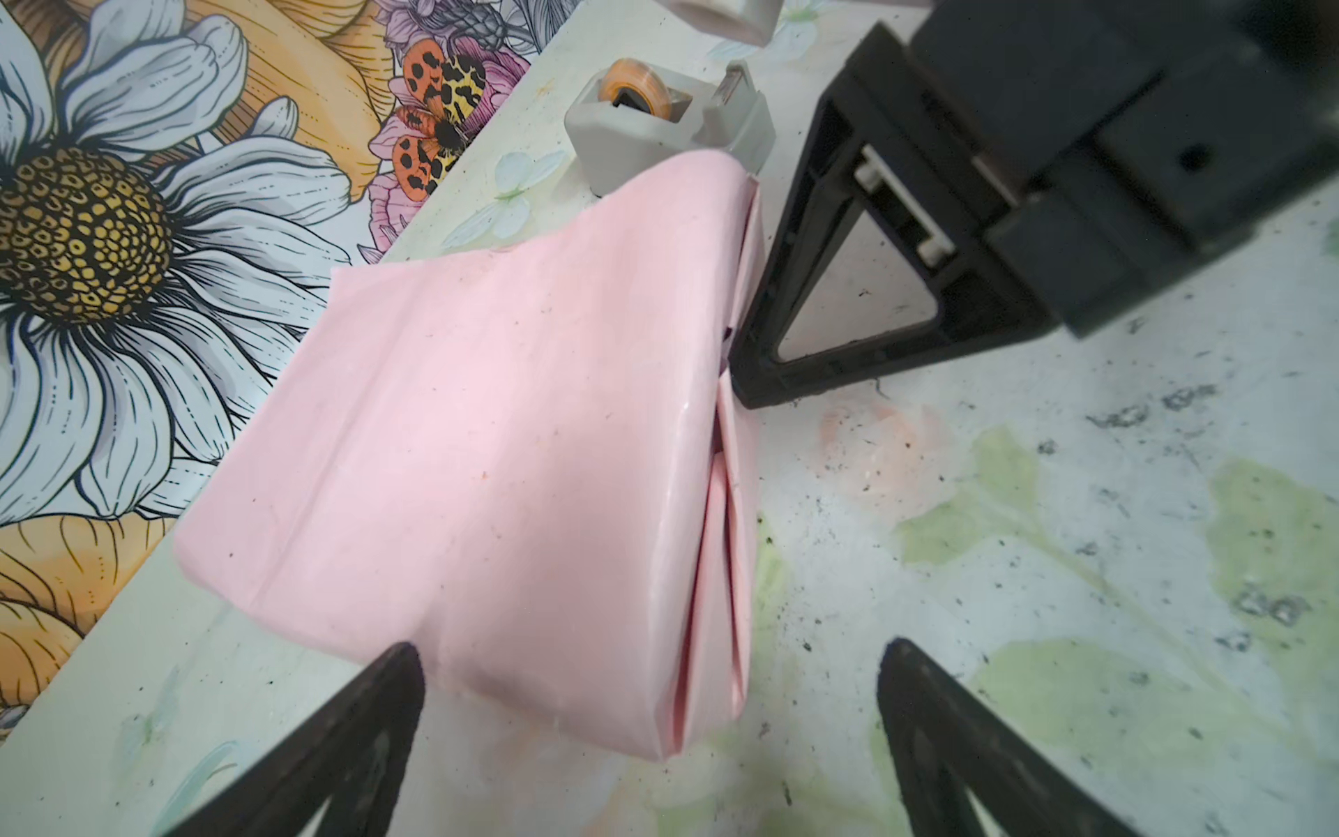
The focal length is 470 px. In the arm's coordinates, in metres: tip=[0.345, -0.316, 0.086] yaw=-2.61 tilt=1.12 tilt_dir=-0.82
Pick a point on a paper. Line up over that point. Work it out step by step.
Paper: at (508, 434)
Where the gripper would land: (648, 675)
Offset right in the picture ≈ -0.044 m
Offset up in the picture ≈ 0.061 m
Picture right, in the arm's axes = (cos(yaw), sin(yaw)) = (cos(-2.61), sin(-2.61)) = (-0.862, -0.507)
Picture up, in the arm's axes = (-sin(yaw), cos(yaw)) = (0.507, -0.862)
Move = offset right * picture right + offset up * picture up = -0.044 * (-0.862, -0.507) + 0.061 * (0.507, -0.862) = (0.069, -0.030) m
Goal = tip + move = (0.345, -0.316) + (0.069, -0.030) = (0.414, -0.346) m
Distance to move = sqrt(0.069^2 + (-0.030)^2) = 0.075 m
Lined up to begin with (within 0.02 m)? 0.075 >= 0.02, so no
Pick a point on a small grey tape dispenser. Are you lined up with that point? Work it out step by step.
Small grey tape dispenser: at (667, 123)
Where the gripper would land: (648, 675)
Offset right in the picture ≈ -0.001 m
Offset up in the picture ≈ 0.257 m
Picture right, in the arm's axes = (cos(yaw), sin(yaw)) = (cos(-2.61), sin(-2.61)) = (-0.862, -0.507)
Picture up, in the arm's axes = (-sin(yaw), cos(yaw)) = (0.507, -0.862)
Move = offset right * picture right + offset up * picture up = -0.001 * (-0.862, -0.507) + 0.257 * (0.507, -0.862) = (0.131, -0.221) m
Goal = tip + move = (0.345, -0.316) + (0.131, -0.221) = (0.476, -0.537) m
Distance to move = sqrt(0.131^2 + (-0.221)^2) = 0.257 m
Lined up (within 0.02 m)? 0.257 >= 0.02, so no
